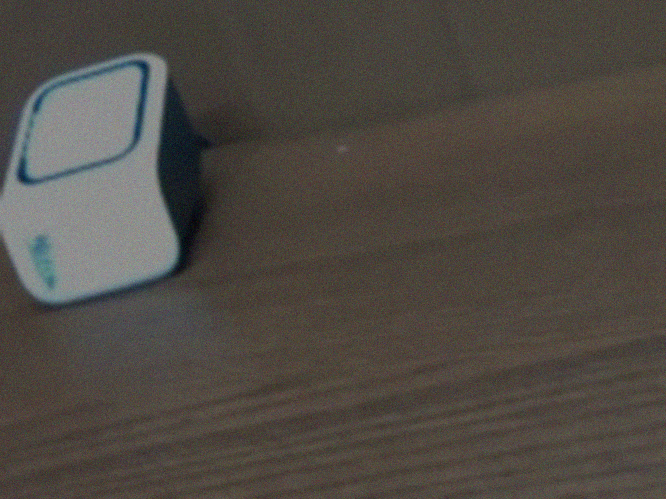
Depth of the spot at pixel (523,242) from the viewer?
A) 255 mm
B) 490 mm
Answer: B) 490 mm
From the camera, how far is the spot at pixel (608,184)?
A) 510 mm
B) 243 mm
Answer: A) 510 mm
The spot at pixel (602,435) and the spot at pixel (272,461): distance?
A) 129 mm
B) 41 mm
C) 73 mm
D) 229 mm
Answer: A) 129 mm
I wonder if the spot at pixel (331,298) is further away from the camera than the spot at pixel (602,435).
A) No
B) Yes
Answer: B) Yes
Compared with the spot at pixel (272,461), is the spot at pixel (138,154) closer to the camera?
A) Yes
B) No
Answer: B) No
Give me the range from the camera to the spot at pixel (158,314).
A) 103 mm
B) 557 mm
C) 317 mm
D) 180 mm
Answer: B) 557 mm
